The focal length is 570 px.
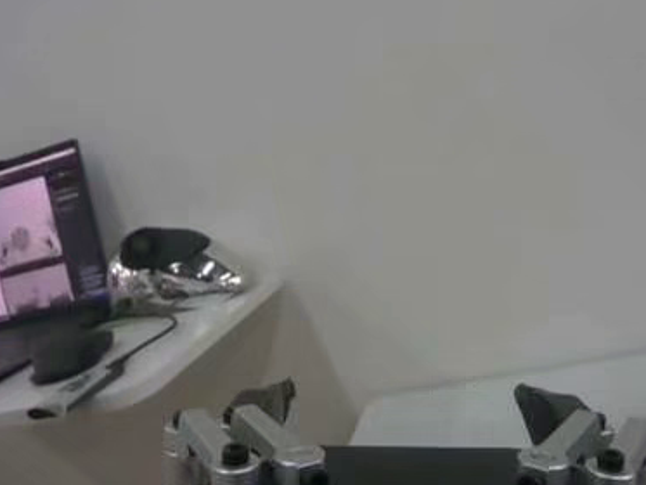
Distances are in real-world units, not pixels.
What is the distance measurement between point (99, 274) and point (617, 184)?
711 mm

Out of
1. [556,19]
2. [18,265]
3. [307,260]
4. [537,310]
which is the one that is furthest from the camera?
[18,265]

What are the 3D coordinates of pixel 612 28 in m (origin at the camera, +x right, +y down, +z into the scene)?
(0.341, -0.252, 0.639)

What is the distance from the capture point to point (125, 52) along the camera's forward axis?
82.8 centimetres

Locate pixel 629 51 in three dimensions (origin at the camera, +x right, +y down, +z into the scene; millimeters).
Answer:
(362, -226, 638)

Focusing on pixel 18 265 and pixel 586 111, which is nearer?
pixel 586 111

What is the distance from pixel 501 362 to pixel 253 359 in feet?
1.188

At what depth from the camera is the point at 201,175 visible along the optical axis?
0.830 metres

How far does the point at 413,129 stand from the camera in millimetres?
730

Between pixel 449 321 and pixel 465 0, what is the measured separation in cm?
41.0

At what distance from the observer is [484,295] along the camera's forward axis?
0.743m

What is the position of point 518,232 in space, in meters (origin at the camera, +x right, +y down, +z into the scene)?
(0.254, -0.012, 0.715)

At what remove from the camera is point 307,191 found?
31.03 inches

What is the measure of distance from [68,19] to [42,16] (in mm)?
41

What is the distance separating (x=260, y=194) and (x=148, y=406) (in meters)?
0.395

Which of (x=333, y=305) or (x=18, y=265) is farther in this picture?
(x=18, y=265)

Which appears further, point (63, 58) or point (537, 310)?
point (63, 58)

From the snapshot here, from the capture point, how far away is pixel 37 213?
0.871 meters

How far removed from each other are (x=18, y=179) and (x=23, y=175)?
1.0 cm

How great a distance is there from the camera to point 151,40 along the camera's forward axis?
81.3cm

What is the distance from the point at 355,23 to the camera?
726 mm

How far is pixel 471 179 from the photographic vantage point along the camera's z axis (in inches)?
28.33

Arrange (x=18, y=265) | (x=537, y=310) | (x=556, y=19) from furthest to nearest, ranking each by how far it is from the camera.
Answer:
(x=18, y=265)
(x=537, y=310)
(x=556, y=19)
